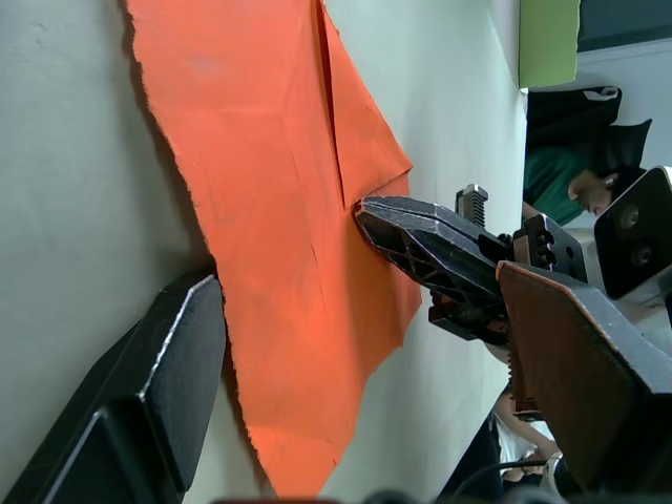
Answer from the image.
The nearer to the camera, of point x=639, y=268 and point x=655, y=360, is point x=655, y=360.
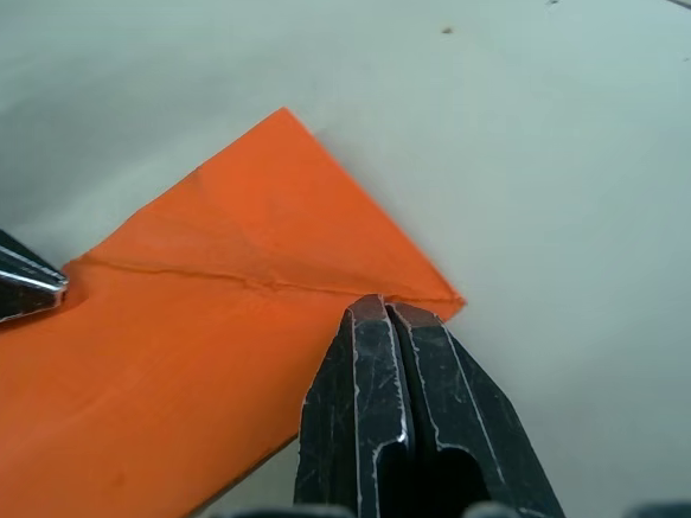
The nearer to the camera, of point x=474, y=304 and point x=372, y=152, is point x=474, y=304.
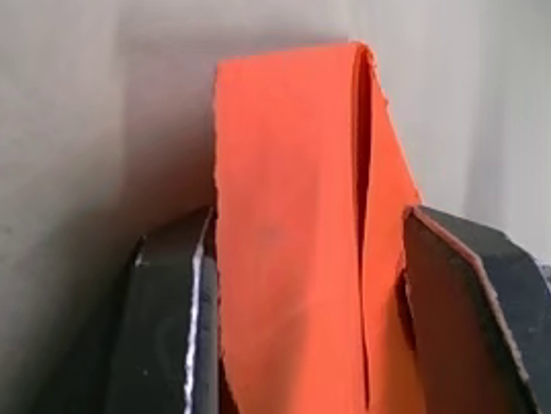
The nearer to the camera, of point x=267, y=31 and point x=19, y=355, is point x=19, y=355.
